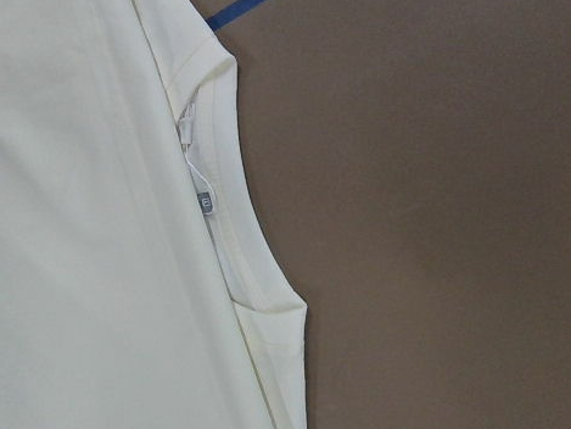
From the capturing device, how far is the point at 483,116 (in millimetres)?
296

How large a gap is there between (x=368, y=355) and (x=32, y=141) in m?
0.296

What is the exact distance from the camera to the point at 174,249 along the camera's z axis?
0.379 m

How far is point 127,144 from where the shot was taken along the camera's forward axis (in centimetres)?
39.5

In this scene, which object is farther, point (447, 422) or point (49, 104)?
point (49, 104)

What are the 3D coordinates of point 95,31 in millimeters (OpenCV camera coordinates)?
(-136, -131, 404)

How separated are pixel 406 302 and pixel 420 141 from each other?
91 mm

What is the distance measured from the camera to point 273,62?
348mm

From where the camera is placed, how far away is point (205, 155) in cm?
36.9

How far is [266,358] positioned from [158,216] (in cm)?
11.8

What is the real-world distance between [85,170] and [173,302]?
118 mm

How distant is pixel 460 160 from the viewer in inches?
11.89

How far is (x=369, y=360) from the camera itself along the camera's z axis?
1.085ft

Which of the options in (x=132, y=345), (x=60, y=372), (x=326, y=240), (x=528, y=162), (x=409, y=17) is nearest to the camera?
(x=528, y=162)

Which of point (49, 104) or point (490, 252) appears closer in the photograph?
point (490, 252)

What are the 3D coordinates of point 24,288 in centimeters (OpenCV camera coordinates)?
(-19.9, 5.6, 44.3)

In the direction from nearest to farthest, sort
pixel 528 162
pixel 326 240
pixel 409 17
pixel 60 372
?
pixel 528 162 < pixel 409 17 < pixel 326 240 < pixel 60 372

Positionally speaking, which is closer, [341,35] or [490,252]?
[490,252]

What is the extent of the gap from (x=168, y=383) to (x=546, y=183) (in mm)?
271

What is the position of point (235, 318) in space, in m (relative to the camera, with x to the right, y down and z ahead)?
(-0.031, 0.066, 0.361)

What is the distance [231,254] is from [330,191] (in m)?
0.078

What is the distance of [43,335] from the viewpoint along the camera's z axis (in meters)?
0.437

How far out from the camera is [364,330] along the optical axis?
331mm
